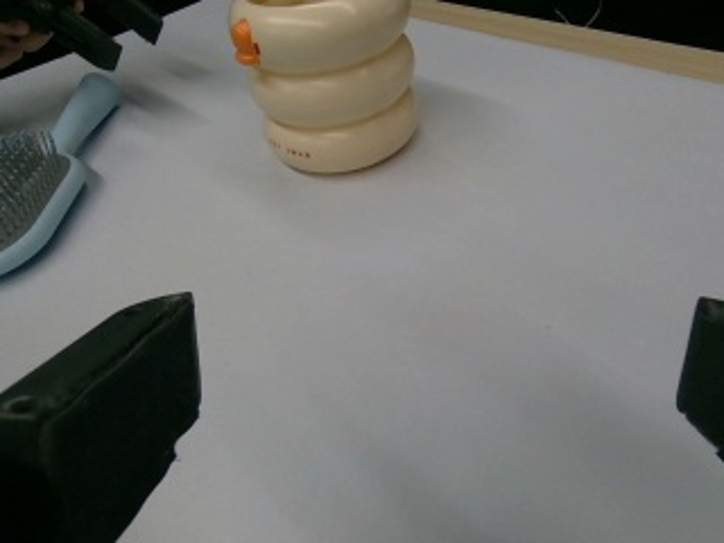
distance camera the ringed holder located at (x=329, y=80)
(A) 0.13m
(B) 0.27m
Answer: B
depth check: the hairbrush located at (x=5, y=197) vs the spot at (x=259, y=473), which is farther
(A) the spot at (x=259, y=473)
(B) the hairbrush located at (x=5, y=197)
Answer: B
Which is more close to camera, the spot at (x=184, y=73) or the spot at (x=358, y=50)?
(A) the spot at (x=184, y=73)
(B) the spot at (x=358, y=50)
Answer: B
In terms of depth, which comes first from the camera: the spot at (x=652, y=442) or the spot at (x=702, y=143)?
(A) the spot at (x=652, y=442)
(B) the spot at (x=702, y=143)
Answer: A
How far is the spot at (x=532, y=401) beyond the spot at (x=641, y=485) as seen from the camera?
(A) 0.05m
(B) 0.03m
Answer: B
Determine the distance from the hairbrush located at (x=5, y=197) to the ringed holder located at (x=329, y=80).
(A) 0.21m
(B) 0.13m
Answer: A
